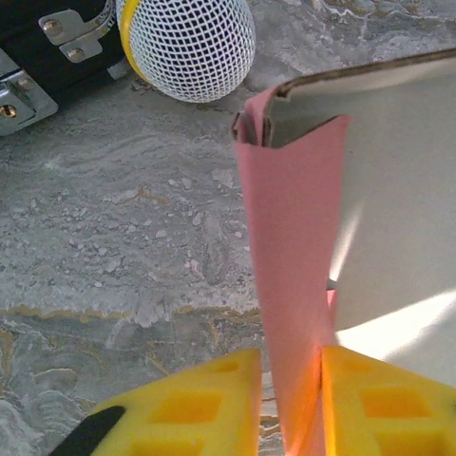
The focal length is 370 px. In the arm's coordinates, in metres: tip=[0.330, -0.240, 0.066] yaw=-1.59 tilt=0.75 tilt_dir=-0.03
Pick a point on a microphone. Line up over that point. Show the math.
Microphone: at (190, 47)
Going straight down, the gripper lands at: (286, 361)
Gap right in the image ~ -0.035 m
Gap up in the image ~ 0.105 m
Image right, in the arm's axes = (cos(yaw), sin(yaw)) = (cos(-1.59), sin(-1.59)) = (-0.019, -1.000)
Image up, in the arm's axes = (-sin(yaw), cos(yaw)) = (1.000, -0.019)
Move = gap right * image right + gap up * image up = -0.035 * (-0.019, -1.000) + 0.105 * (1.000, -0.019) = (0.106, 0.033) m
Goal = tip + move = (0.330, -0.240) + (0.106, 0.033) = (0.436, -0.207) m
Distance to move = sqrt(0.106**2 + 0.033**2) = 0.111 m
Lined up to begin with (within 0.02 m)? 0.111 >= 0.02, so no
